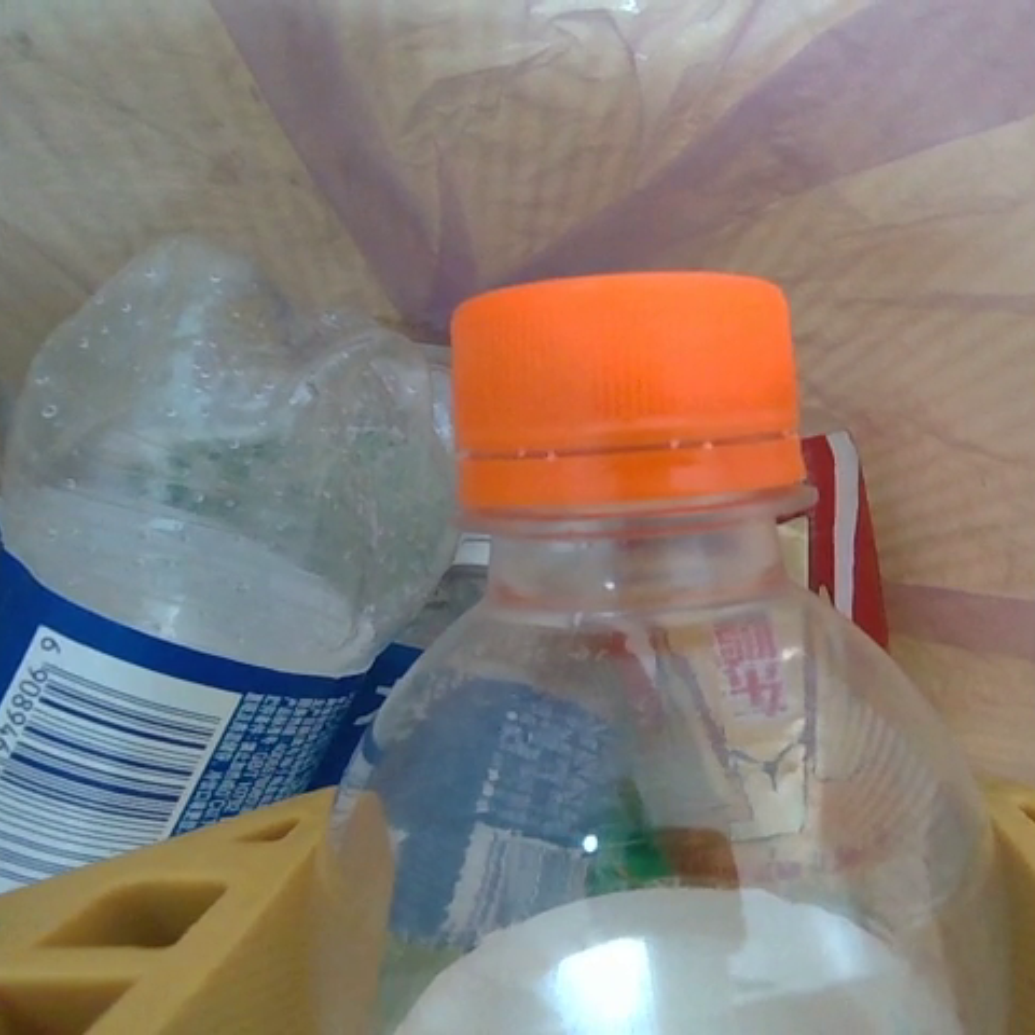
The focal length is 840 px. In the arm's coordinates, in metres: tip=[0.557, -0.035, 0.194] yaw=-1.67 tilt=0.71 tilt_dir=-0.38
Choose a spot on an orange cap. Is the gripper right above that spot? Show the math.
Orange cap: at (626, 389)
Going straight down, the gripper lands at: (652, 818)
Gap right in the picture ≈ -0.010 m
Gap up in the picture ≈ 0.038 m
Picture right, in the arm's axes = (cos(yaw), sin(yaw)) = (cos(-1.67), sin(-1.67)) = (-0.099, -0.995)
Picture up, in the arm's axes = (-sin(yaw), cos(yaw)) = (0.995, -0.099)
Move = gap right · picture right + gap up · picture up = -0.010 · (-0.099, -0.995) + 0.038 · (0.995, -0.099) = (0.039, 0.006) m
Target = tip + move = (0.557, -0.035) + (0.039, 0.006) = (0.596, -0.029) m
Distance to move = √(0.039² + 0.006²) = 0.039 m
Lined up (within 0.02 m)? 0.039 ≥ 0.02, so no
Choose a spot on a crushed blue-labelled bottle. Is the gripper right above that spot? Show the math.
Crushed blue-labelled bottle: at (201, 563)
Going straight down, the gripper lands at: (652, 818)
Gap right in the picture ≈ -0.055 m
Gap up in the picture ≈ 0.030 m
Picture right, in the arm's axes = (cos(yaw), sin(yaw)) = (cos(-1.67), sin(-1.67)) = (-0.099, -0.995)
Picture up, in the arm's axes = (-sin(yaw), cos(yaw)) = (0.995, -0.099)
Move = gap right · picture right + gap up · picture up = -0.055 · (-0.099, -0.995) + 0.030 · (0.995, -0.099) = (0.035, 0.052) m
Target = tip + move = (0.557, -0.035) + (0.035, 0.052) = (0.592, 0.017) m
Distance to move = √(0.035² + 0.052²) = 0.063 m
Lined up (within 0.02 m)? 0.063 ≥ 0.02, so no
